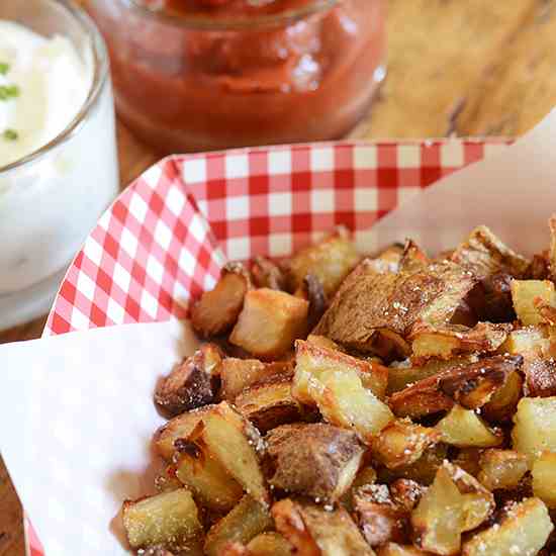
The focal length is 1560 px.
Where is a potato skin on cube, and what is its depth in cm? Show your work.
Position in the image: (313, 460)
Edge pixels: (267, 453), (359, 465)
Apparent size = √((359 − 267)² + (465 − 453)²) = 93 px
Real size ≈ 1.8 cm
Distance = focal length × real size / apparent size = 1560 × 1.8 / 93 = 30.2 cm
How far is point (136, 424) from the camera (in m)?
0.345
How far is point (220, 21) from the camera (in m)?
0.413
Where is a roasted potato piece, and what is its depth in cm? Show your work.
Position in the image: (393, 302)
Edge pixels: (316, 327), (474, 278)
Apparent size = √((474 − 316)² + (327 − 278)²) = 165 px
Real size ≈ 3.7 cm
Distance = focal length × real size / apparent size = 1560 × 3.7 / 165 = 35.0 cm
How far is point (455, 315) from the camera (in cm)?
34.6
